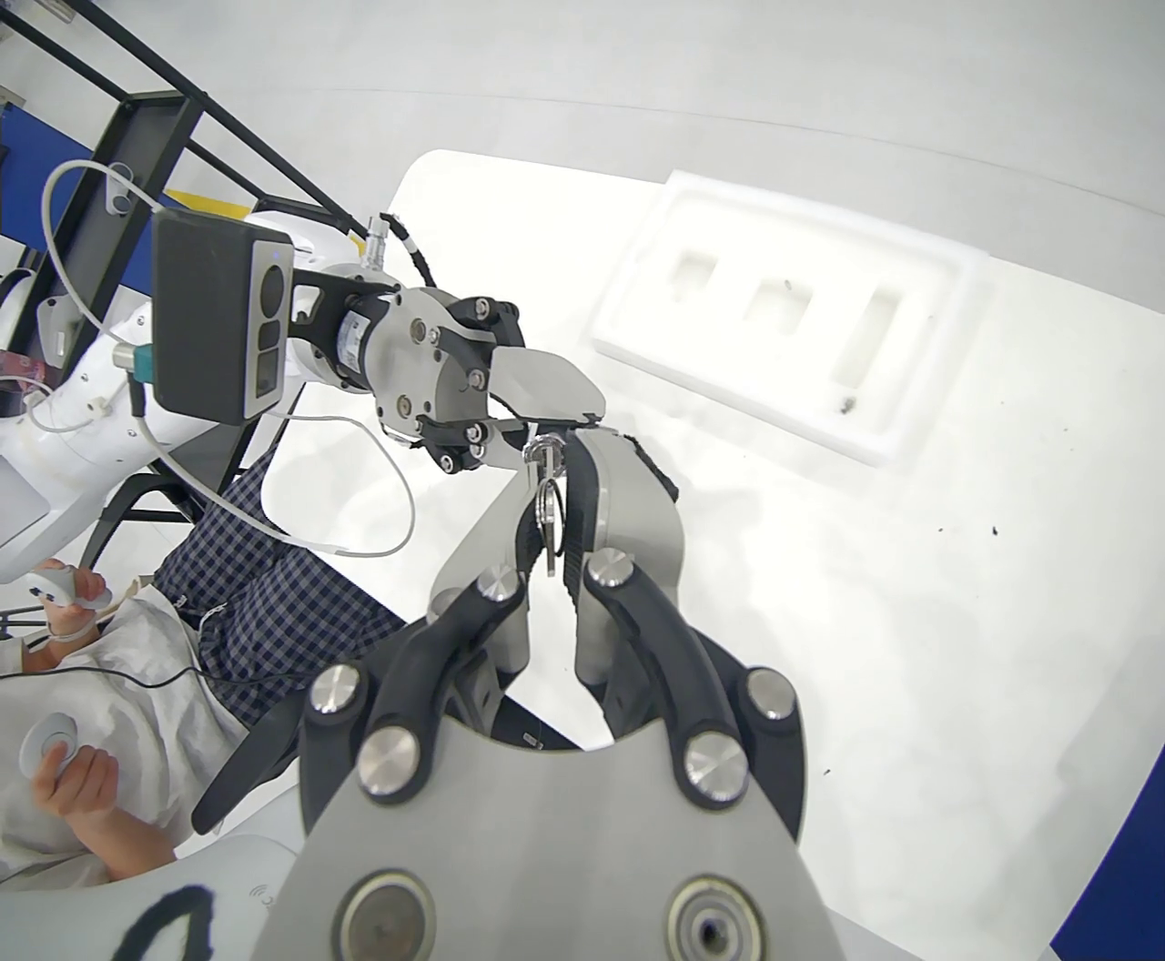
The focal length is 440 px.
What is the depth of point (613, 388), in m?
0.49
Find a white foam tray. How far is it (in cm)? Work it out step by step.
Pixel: (815, 318)
Endpoints: (636, 237), (945, 366)
Span in pixels = √((945 - 636)² + (366 - 237)²) = 335 px
Actual span ≈ 31.8 cm
Distance from the camera = focal length · actual span / span in pixels = 440 · 31.8 / 335 = 41.8 cm
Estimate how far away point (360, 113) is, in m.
1.61
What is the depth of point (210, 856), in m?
0.29
